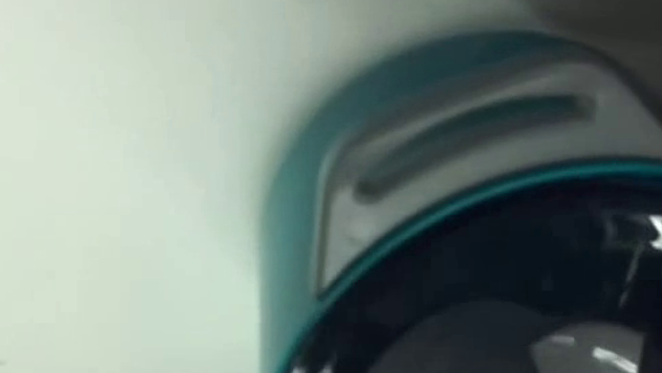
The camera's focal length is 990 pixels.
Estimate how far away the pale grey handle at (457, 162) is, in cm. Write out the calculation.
Real span ≈ 5.2 cm
Edge pixels: (322, 210), (639, 98)
Span in pixels = √((639 − 322)² + (210 − 98)²) = 336 px
Distance = focal length × real span / span in pixels = 990 × 5.2 / 336 = 15.3 cm
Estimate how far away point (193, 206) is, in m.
0.238
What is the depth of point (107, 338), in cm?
25.6
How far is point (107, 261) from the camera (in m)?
0.243
